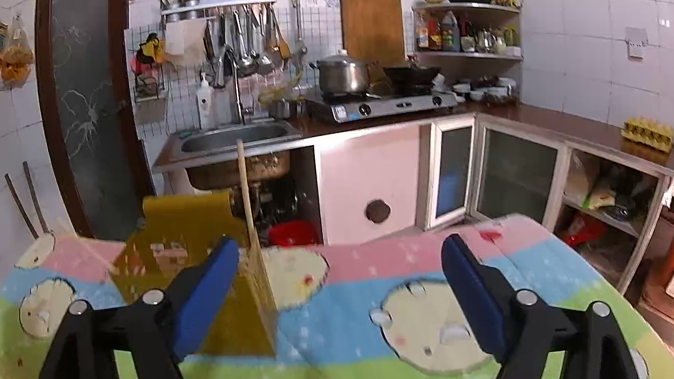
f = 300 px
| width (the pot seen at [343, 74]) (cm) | 22.8 |
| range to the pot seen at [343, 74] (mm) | 1289 |
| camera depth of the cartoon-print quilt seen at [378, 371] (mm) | 234 |
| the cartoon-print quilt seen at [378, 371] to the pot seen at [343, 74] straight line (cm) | 120.5 |
